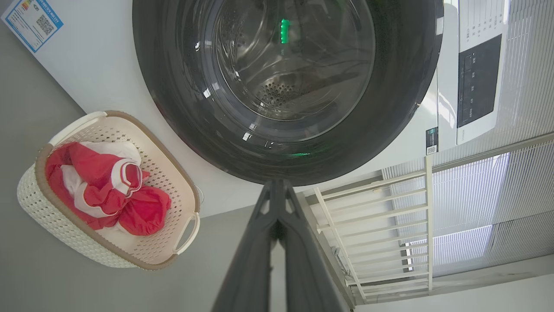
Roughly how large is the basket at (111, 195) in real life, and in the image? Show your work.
Real size: about 28.0 cm
Edge pixels: (53, 137), (175, 259)
Size in the image = sqrt((175 - 53)^2 + (259 - 137)^2) = 173 px
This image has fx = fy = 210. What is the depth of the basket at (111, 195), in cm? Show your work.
Distance from the camera = focal length * real size / size in the image = 210 * 28.0 / 173 = 34.0 cm
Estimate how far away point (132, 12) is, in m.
0.33
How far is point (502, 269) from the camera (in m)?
1.82
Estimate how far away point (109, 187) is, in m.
0.34
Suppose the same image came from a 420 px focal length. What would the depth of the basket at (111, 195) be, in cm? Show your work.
Distance from the camera = focal length * real size / size in the image = 420 * 28.0 / 173 = 68.0 cm
